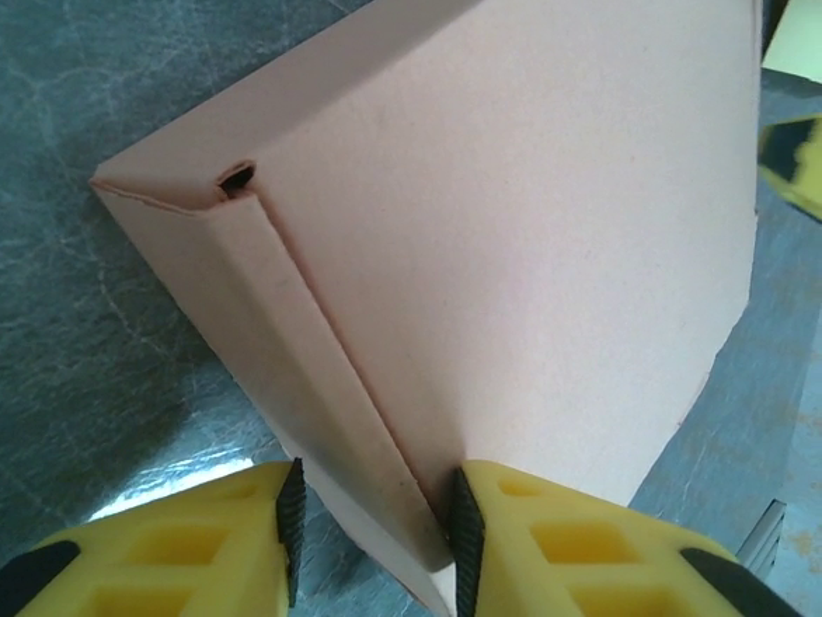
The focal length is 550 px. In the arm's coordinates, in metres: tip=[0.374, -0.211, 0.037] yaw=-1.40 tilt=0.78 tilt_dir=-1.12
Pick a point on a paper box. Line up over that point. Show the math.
Paper box: pixel (455, 234)
Going straight down, the gripper lands at: (373, 485)
Offset right in the image ≈ 0.006 m
Offset up in the image ≈ 0.044 m
Image right, in the arm's axes = (cos(yaw), sin(yaw)) = (cos(-1.40), sin(-1.40)) = (0.170, -0.985)
Image up, in the arm's axes = (-sin(yaw), cos(yaw)) = (0.985, 0.170)
Move = offset right × image right + offset up × image up = 0.006 × (0.170, -0.985) + 0.044 × (0.985, 0.170) = (0.044, 0.002) m
Target = tip + move = (0.374, -0.211) + (0.044, 0.002) = (0.418, -0.209) m
Distance to move = √(0.044² + 0.002²) = 0.044 m
Lined up before the move (within 0.02 m)? 0.044 ≥ 0.02, so no
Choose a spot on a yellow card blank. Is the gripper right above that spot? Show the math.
Yellow card blank: pixel (796, 49)
Going straight down, the gripper lands at: (373, 485)
Offset right in the image ≈ 0.306 m
Offset up in the image ≈ 0.095 m
Image right, in the arm's axes = (cos(yaw), sin(yaw)) = (cos(-1.40), sin(-1.40)) = (0.170, -0.985)
Image up, in the arm's axes = (-sin(yaw), cos(yaw)) = (0.985, 0.170)
Move = offset right × image right + offset up × image up = 0.306 × (0.170, -0.985) + 0.095 × (0.985, 0.170) = (0.146, -0.285) m
Target = tip + move = (0.374, -0.211) + (0.146, -0.285) = (0.520, -0.496) m
Distance to move = √(0.146² + (-0.285)²) = 0.320 m
Lined up (within 0.02 m)? 0.320 ≥ 0.02, so no
